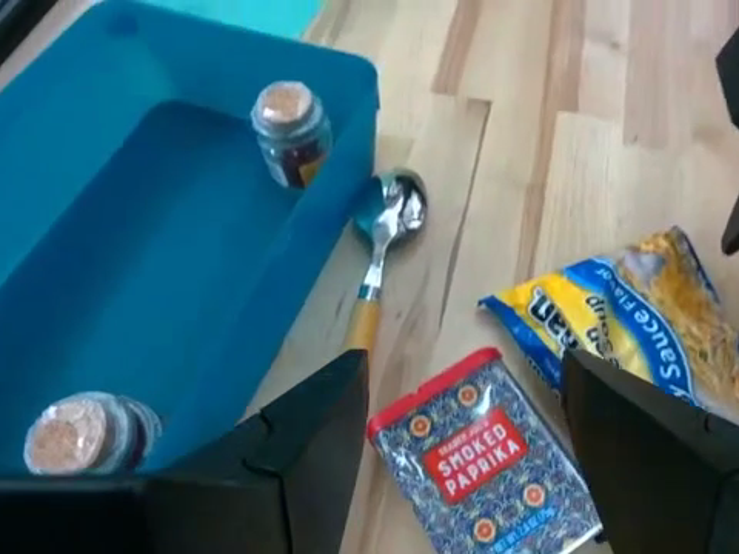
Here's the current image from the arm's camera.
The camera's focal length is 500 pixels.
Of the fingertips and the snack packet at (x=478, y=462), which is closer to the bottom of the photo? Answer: The snack packet at (x=478, y=462) is closer to the bottom edge than the fingertips.
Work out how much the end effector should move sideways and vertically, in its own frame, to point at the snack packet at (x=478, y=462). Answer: You'd move 1.1 centimeters right and 7.6 centimeters down.
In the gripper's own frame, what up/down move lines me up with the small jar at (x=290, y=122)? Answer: It's 4.5 centimeters up in the gripper's frame.
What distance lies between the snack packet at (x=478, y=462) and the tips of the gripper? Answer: My estimate: 9.8 centimeters.
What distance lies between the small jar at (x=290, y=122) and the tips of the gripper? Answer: My estimate: 19.4 centimeters.
